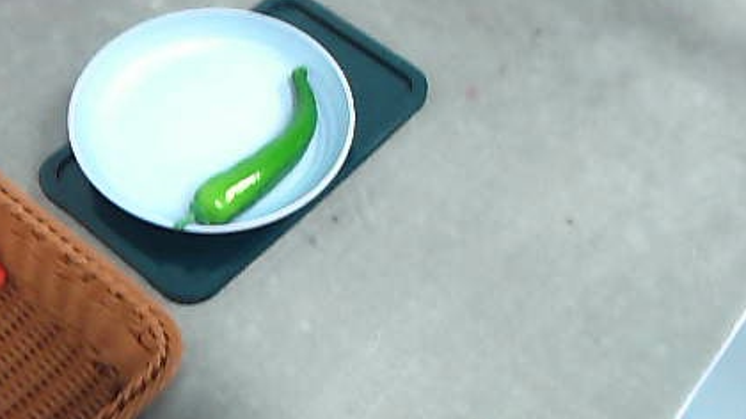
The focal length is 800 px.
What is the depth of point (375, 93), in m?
0.615
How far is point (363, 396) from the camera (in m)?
0.495
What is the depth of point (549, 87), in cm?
62.6
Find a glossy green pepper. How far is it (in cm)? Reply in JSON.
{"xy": [230, 192], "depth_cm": 54.3}
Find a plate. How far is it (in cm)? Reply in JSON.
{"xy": [187, 91], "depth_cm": 61.2}
